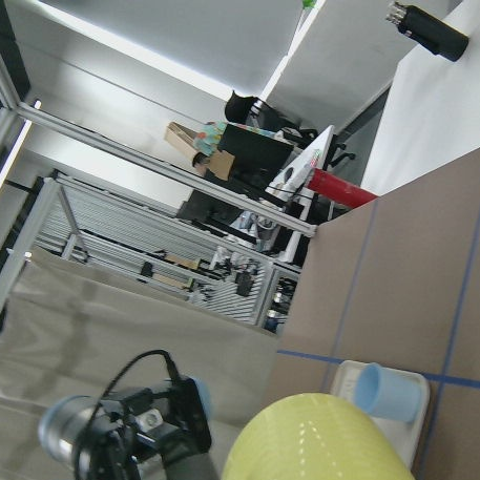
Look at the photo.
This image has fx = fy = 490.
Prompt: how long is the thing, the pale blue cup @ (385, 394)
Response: Looks like 100 mm.

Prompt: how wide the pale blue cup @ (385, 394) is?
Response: Probably around 67 mm.

